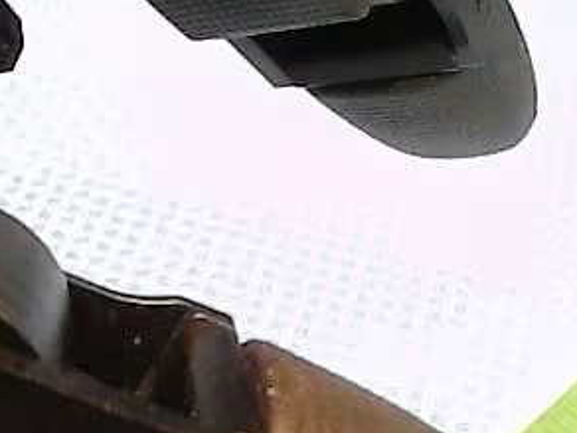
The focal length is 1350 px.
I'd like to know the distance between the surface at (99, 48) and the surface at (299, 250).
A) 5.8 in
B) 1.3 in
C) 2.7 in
C) 2.7 in

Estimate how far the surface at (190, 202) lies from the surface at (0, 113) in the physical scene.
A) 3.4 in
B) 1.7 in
B) 1.7 in

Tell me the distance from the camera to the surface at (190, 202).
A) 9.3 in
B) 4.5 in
A) 9.3 in

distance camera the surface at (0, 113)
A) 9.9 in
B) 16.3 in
A) 9.9 in

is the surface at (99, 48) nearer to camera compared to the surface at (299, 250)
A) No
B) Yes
A) No

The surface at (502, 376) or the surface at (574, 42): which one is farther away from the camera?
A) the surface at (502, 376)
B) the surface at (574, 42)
B) the surface at (574, 42)

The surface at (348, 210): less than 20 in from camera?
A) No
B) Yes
B) Yes

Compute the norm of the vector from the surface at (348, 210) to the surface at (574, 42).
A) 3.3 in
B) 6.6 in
A) 3.3 in

